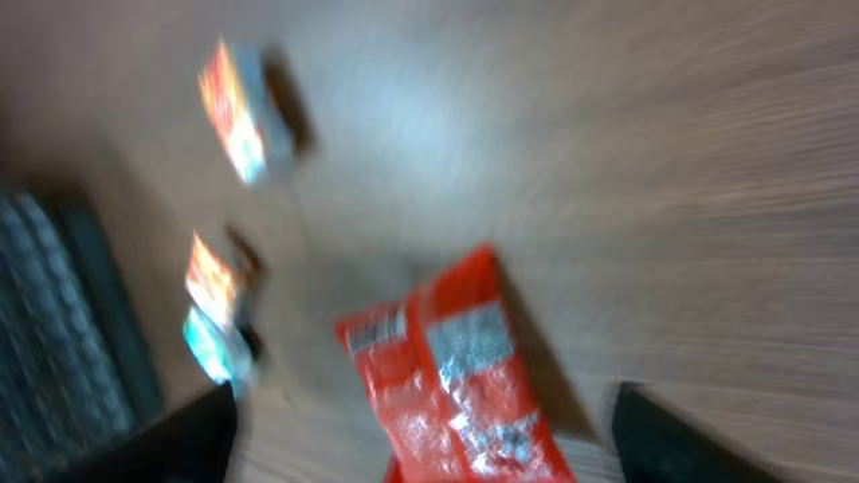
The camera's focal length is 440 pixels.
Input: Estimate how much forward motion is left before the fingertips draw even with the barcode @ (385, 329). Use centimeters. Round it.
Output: 13
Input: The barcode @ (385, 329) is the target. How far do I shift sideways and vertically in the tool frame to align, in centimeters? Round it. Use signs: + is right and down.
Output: -2, 7
